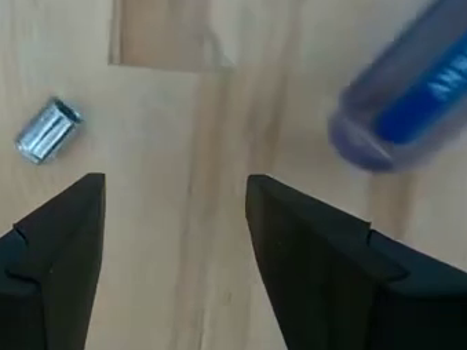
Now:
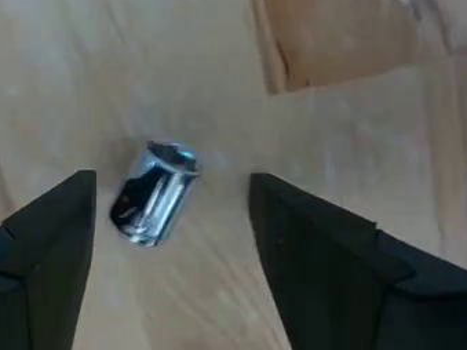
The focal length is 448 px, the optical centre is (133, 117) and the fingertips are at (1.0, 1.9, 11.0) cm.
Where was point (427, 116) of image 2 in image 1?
[196, 107]
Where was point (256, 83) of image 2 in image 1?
[103, 53]
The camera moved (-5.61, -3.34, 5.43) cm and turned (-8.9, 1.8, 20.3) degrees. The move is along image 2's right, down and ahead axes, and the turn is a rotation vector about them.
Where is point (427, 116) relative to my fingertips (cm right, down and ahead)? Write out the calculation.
In image 1: (196, 107)
Lens distortion: small
Without the rotation = (196, 107) rotated by (8.9, -1.8, -20.3) degrees = (163, 19)
Disparity in x = 163 - 427 = -264 px
Pixels from centre = 163 - 133 = 30 px
Depth = (focal length * move right - pixels from centre * move ahead) / disparity = (448 * (-5.61) - 30 * 5.43) / (-264) = (-2513.28 - 162.9) / (-264) = -2676.18 / (-264) = 10.1 cm
Right of the camera = (x - centre x) * depth / focal length = (427 - 133) * 10.1 / 448 = 6.6 cm
Down from the camera = (y - centre y) * depth / focal length = (116 - 117) * 10.1 / 448 = 0.0 cm
From the fingertips = (right, down, depth) - fingertips = (6.6, 0.0, 10.1) - (1.0, 1.9, 11.0) = (5.6, -1.9, -0.9) cm
If I closed now, would that point be between the fingertips? no
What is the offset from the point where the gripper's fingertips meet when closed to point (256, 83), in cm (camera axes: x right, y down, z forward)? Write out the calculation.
In image 1: (103, 53)
Lens distortion: small
Without the rotation = (103, 53) rotated by (8.9, -1.8, -20.3) degrees = (54, -1)
Disparity in x = 54 - 256 = -202 px
Pixels from centre = 54 - 133 = -79 px
Depth = (focal length * move right - pixels from centre * move ahead) / disparity = (448 * (-5.61) - (-79) * 5.43) / (-202) = (-2513.28 - (-428.97)) / (-202) = -2084.31 / (-202) = 10.3 cm
Right of the camera = (x - centre x) * depth / focal length = (256 - 133) * 10.3 / 448 = 2.8 cm
Down from the camera = (y - centre y) * depth / focal length = (83 - 117) * 10.3 / 448 = -0.8 cm
From the fingertips = (right, down, depth) - fingertips = (2.8, -0.8, 10.3) - (1.0, 1.9, 11.0) = (1.8, -2.7, -0.7) cm
If I closed now, would that point be between the fingertips? no
